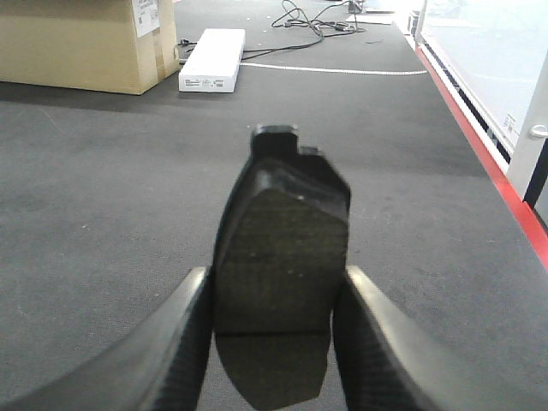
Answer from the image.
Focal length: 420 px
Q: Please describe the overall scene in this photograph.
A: A gripper with two dark, blurred fingers holds a dark, glossy object above a wide dark grey surface. A brown cardboard box, a white box and some tangled dark cable lie towards the back. A red stripe and a pale framed panel run along the right side.
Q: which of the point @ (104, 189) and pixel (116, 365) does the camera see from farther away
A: The point @ (104, 189).
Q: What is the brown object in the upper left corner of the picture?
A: A cardboard box.
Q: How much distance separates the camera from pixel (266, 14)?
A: 2139 mm.
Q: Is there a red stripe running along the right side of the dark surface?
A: Yes, a red stripe runs along the right side of the dark surface.
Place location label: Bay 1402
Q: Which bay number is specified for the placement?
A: The specified bay number is 1402.
